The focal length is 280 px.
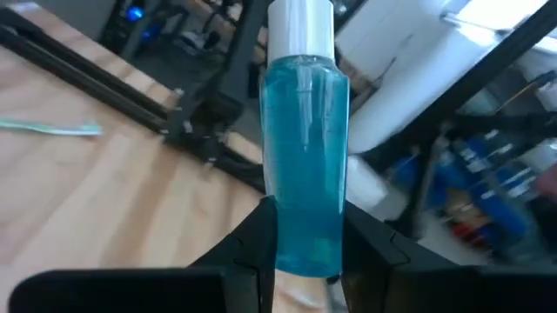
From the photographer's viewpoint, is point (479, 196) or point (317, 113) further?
point (479, 196)

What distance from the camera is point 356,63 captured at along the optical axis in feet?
14.318

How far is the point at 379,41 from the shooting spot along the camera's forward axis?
4.166 meters

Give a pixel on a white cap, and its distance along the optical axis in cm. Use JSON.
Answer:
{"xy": [299, 21], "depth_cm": 9.1}

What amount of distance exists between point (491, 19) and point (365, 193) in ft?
12.509

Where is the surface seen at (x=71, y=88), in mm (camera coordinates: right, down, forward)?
(-368, -126, 492)

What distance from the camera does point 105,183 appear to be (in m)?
0.410

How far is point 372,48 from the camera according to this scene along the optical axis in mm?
4226

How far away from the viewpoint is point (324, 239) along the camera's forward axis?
0.093m

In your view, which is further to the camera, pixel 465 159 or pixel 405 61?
pixel 465 159

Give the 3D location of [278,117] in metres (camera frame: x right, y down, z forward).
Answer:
(0.000, -0.014, 0.094)

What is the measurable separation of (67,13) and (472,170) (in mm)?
5734

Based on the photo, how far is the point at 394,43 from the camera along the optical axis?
13.543 ft

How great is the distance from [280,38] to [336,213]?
0.061 meters

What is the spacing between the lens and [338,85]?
0.295 ft

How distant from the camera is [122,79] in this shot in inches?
23.43

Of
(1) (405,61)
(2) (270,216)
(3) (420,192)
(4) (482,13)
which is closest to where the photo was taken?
(2) (270,216)

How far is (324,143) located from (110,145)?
474mm
